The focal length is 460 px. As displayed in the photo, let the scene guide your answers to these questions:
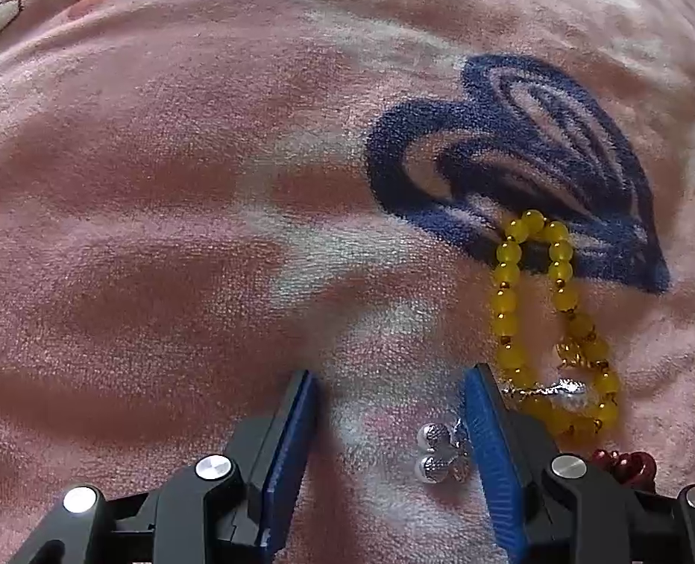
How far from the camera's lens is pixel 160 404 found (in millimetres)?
108

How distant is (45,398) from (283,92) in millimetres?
124

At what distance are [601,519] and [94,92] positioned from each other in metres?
0.19

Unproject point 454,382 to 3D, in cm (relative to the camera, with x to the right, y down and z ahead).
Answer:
(2.8, 2.7, 11.9)

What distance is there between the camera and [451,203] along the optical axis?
0.14 meters

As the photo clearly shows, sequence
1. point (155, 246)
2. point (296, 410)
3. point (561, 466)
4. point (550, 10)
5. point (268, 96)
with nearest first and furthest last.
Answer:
point (561, 466) → point (296, 410) → point (155, 246) → point (268, 96) → point (550, 10)

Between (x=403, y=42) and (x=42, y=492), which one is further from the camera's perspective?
(x=403, y=42)

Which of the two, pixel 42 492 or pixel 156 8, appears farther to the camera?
pixel 156 8

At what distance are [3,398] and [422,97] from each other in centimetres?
16.9

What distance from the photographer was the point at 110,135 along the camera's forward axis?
135 millimetres

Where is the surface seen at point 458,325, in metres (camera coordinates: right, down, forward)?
(0.031, 0.012, 0.125)

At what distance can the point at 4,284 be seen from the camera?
111 mm

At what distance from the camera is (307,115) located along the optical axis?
14.7cm

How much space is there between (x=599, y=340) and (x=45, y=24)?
0.28m

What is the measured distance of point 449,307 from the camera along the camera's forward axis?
12.7 cm

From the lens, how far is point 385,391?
0.12 meters

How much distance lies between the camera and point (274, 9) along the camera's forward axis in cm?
17.0

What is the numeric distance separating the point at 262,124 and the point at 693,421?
0.18 metres

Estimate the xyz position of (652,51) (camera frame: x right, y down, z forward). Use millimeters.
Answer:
(175, -136, 199)

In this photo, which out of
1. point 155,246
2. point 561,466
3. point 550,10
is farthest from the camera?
point 550,10

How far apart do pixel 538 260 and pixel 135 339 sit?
0.12 m

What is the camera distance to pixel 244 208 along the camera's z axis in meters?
0.13

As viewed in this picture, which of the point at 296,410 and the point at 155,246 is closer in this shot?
the point at 296,410
